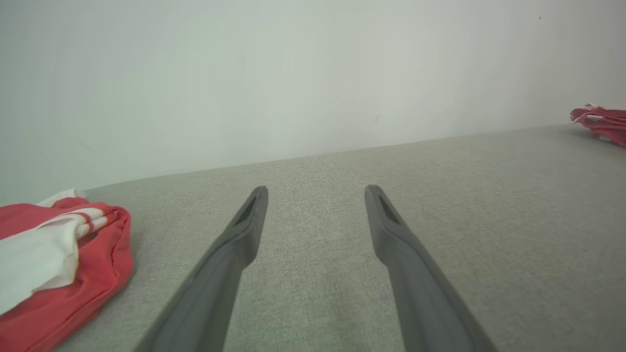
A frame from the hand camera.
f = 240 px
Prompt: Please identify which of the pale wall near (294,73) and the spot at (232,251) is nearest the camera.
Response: the spot at (232,251)

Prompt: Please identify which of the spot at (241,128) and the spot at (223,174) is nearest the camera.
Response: the spot at (223,174)

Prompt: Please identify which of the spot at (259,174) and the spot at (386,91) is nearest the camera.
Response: the spot at (259,174)

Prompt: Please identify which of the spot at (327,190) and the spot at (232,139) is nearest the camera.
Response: the spot at (327,190)

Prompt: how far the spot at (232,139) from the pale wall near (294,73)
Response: 180 millimetres

